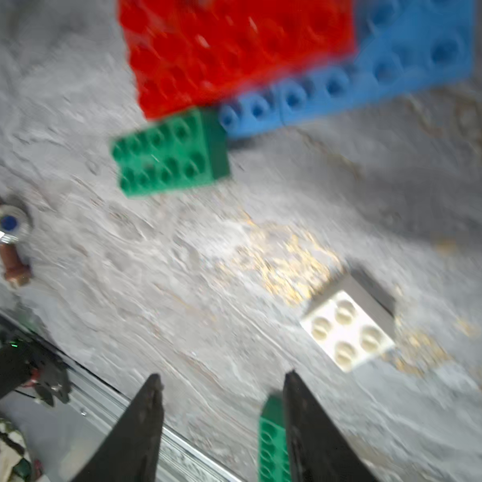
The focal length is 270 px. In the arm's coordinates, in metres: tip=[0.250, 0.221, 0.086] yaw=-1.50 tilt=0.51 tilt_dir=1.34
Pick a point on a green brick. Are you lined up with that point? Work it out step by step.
Green brick: pixel (169, 156)
Spot straight below the gripper: (292, 284)
Gap right in the picture ≈ -0.055 m
Gap up in the picture ≈ 0.071 m
Picture right, in the arm's axes = (cos(yaw), sin(yaw)) = (cos(-1.50), sin(-1.50)) = (0.071, -0.997)
Picture up, in the arm's axes = (-sin(yaw), cos(yaw)) = (0.997, 0.071)
Move = gap right × picture right + gap up × picture up = -0.055 × (0.071, -0.997) + 0.071 × (0.997, 0.071) = (0.067, 0.060) m
Target = tip + move = (0.250, 0.221) + (0.067, 0.060) = (0.317, 0.281) m
Length of the move = √(0.067² + 0.060²) = 0.090 m
Lined up (within 0.02 m)? 0.090 ≥ 0.02, so no
